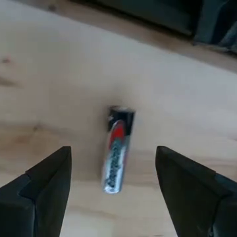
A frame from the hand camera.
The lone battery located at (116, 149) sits 11 mm from the gripper's fingertips.
